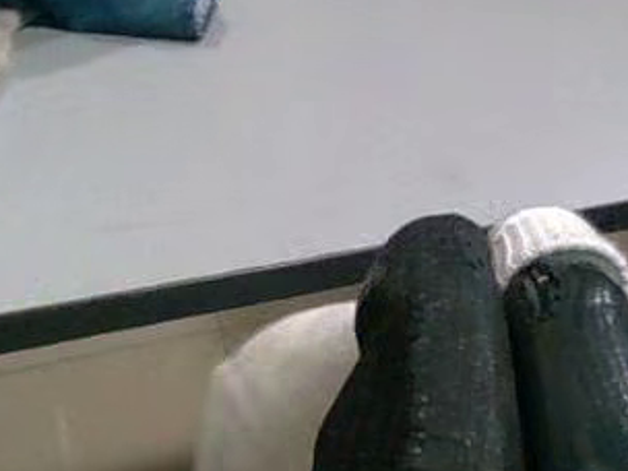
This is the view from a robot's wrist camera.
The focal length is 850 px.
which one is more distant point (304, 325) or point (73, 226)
point (73, 226)
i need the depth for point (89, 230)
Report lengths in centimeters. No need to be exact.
30
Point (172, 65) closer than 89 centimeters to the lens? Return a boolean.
true
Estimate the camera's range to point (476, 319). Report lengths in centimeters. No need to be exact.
7
